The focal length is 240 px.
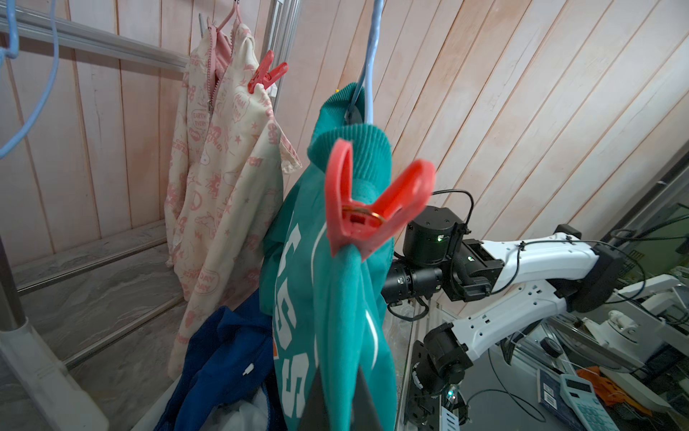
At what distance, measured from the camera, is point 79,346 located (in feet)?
1.214

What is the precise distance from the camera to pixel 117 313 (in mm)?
426

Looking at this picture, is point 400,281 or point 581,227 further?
point 581,227

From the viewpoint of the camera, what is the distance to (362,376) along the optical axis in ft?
0.247

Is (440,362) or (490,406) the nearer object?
(440,362)

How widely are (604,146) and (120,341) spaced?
1051 mm

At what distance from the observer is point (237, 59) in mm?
311

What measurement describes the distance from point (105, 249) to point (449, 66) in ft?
2.987

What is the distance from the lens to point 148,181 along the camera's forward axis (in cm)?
59.9

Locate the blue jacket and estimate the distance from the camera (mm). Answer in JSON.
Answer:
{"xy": [223, 355], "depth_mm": 294}

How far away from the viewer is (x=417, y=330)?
673 millimetres

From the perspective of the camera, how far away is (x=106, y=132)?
480 millimetres

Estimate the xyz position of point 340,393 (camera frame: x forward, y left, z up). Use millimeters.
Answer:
(66, 0, -44)

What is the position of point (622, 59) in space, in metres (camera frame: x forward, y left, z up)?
(0.515, -0.608, 0.322)

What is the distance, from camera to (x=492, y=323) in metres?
0.462

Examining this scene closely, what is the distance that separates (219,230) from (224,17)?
57.1cm

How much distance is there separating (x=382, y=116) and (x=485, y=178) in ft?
1.110

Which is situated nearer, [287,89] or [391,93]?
[391,93]
